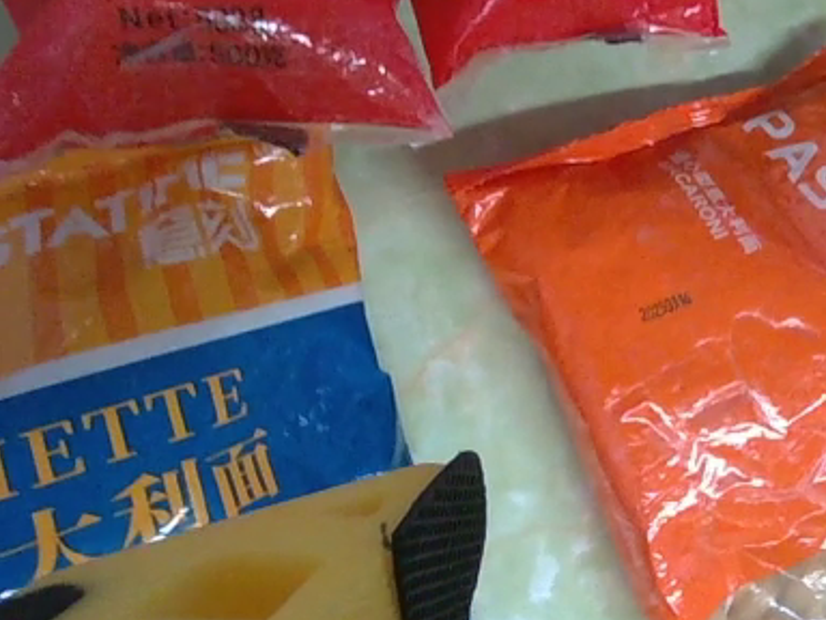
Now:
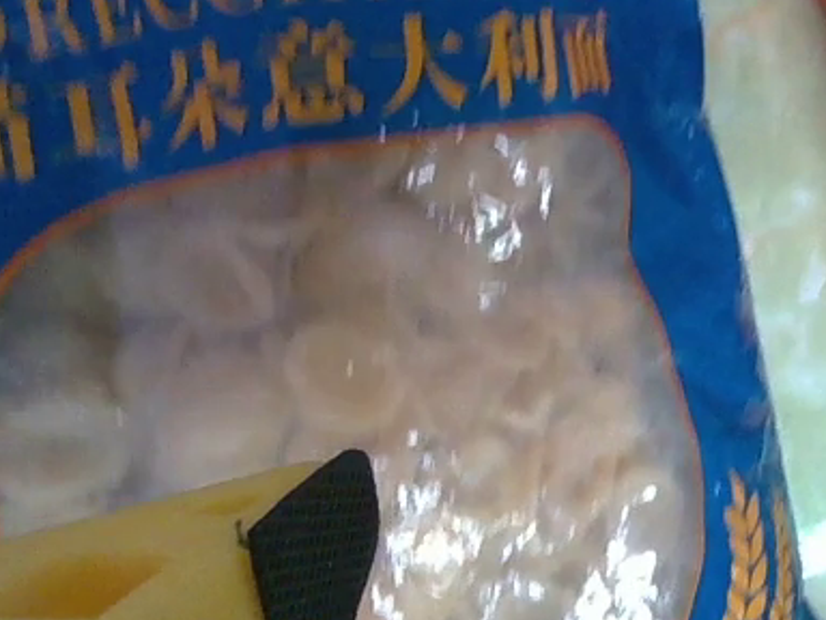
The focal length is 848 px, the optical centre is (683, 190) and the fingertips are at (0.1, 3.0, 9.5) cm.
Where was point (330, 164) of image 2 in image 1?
out of view
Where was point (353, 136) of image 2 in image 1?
out of view
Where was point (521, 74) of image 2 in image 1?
[167, 521]
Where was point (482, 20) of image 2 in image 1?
[120, 490]
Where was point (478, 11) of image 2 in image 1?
[115, 483]
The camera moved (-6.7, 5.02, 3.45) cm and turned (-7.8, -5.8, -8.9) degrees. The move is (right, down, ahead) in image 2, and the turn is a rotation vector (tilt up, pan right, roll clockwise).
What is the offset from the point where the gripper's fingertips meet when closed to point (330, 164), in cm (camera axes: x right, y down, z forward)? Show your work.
Match in image 1: out of view, so can't triangulate
Estimated depth ≈ 14.6 cm
Right of the camera = (x - centre x) × depth / focal length = (330 - 683) × 14.6 / 848 = -6.1 cm
Down from the camera = (y - centre y) × depth / focal length = (164 - 190) × 14.6 / 848 = -0.4 cm
Offset = (right, down, depth) - fingertips = (-6.1, -0.4, 14.6) - (0.1, 3.0, 9.5) = (-6.2, -3.4, 5.1) cm
Would closing now pinch that exact spot? no
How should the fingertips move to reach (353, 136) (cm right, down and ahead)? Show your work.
Match in image 1: out of view, so can't triangulate
Estimated depth ≈ 14.6 cm
Right of the camera = (x - centre x) × depth / focal length = (353 - 683) × 14.6 / 848 = -5.7 cm
Down from the camera = (y - centre y) × depth / focal length = (136 - 190) × 14.6 / 848 = -0.9 cm
Offset = (right, down, depth) - fingertips = (-5.7, -0.9, 14.6) - (0.1, 3.0, 9.5) = (-5.8, -3.9, 5.1) cm
Would closing now pinch that exact spot? no
